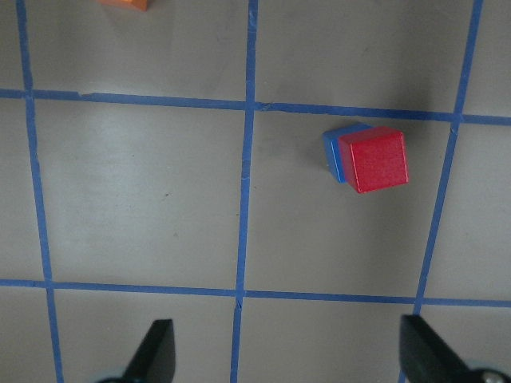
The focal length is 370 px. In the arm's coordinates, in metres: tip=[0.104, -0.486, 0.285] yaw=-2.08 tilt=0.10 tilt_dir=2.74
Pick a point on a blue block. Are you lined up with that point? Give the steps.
Blue block: at (330, 137)
Where the gripper would land: (264, 187)
Gap right in the image ≈ 0.070 m
Gap up in the image ≈ 0.061 m
Image right, in the arm's axes = (cos(yaw), sin(yaw)) = (cos(-2.08), sin(-2.08)) = (-0.487, -0.873)
Image up, in the arm's axes = (-sin(yaw), cos(yaw)) = (0.873, -0.487)
Move = gap right × image right + gap up × image up = 0.070 × (-0.487, -0.873) + 0.061 × (0.873, -0.487) = (0.019, -0.091) m
New position = tip + move = (0.104, -0.486) + (0.019, -0.091) = (0.123, -0.577) m
Distance to move = √(0.019² + (-0.091)²) = 0.093 m
Lined up (within 0.02 m)? 0.093 ≥ 0.02, so no
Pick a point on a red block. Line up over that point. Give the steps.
Red block: at (373, 153)
Where the gripper would land: (264, 187)
Gap right in the image ≈ 0.096 m
Gap up in the image ≈ 0.050 m
Image right, in the arm's axes = (cos(yaw), sin(yaw)) = (cos(-2.08), sin(-2.08)) = (-0.487, -0.873)
Image up, in the arm's axes = (-sin(yaw), cos(yaw)) = (0.873, -0.487)
Move = gap right × image right + gap up × image up = 0.096 × (-0.487, -0.873) + 0.050 × (0.873, -0.487) = (-0.003, -0.108) m
New position = tip + move = (0.104, -0.486) + (-0.003, -0.108) = (0.101, -0.594) m
Distance to move = √((-0.003)² + (-0.108)²) = 0.108 m
Lined up already (within 0.02 m)? 0.108 ≥ 0.02, so no
